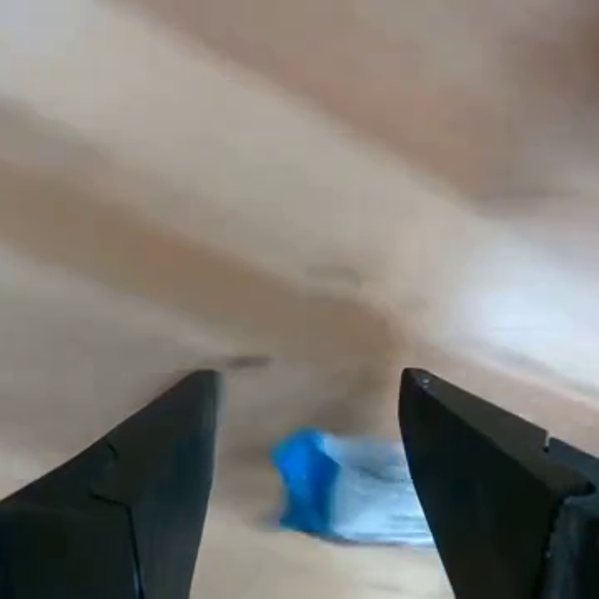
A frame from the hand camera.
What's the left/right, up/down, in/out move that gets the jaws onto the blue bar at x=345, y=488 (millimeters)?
right by 9 millimeters, down by 31 millimeters and forward by 8 millimeters
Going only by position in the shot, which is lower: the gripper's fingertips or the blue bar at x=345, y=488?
the blue bar at x=345, y=488
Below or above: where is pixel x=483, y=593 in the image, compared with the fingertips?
below
